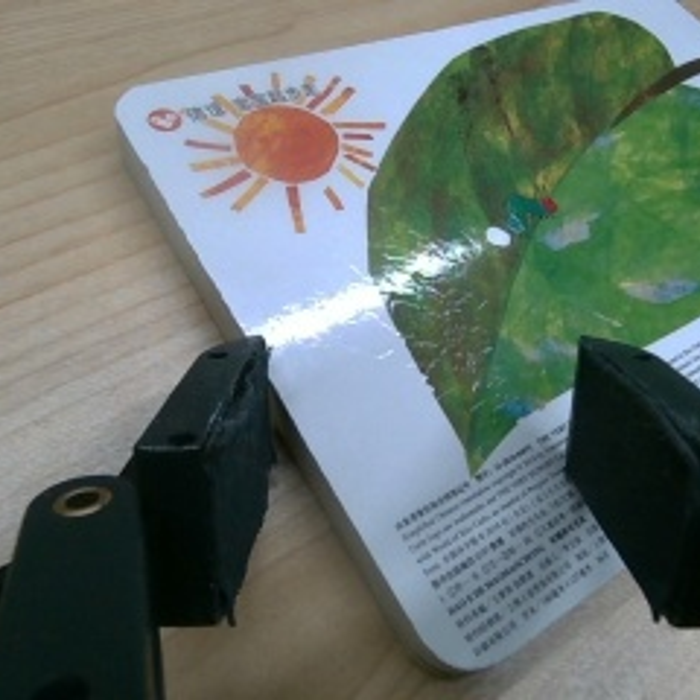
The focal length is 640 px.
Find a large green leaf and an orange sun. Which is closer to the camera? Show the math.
Large green leaf: pixel (558, 123), depth: about 15.9 cm
Orange sun: pixel (287, 147), depth: about 12.7 cm
Comparison: 12.7 < 15.9
Closer to the camera: orange sun
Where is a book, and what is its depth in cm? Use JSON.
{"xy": [456, 196], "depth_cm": 13.2}
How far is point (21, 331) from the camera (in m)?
0.112
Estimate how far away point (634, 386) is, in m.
0.079
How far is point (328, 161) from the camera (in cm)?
12.8
